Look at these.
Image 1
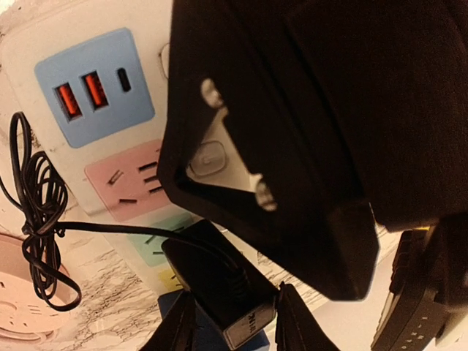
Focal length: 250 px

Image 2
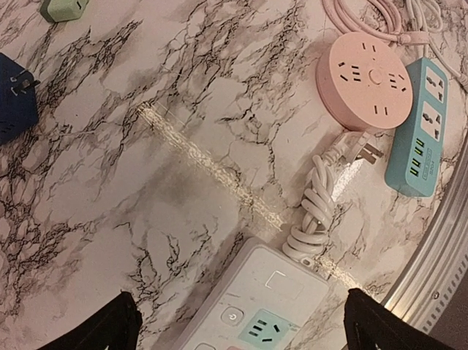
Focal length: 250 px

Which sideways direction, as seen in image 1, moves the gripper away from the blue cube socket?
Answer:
right
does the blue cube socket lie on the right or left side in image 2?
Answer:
right
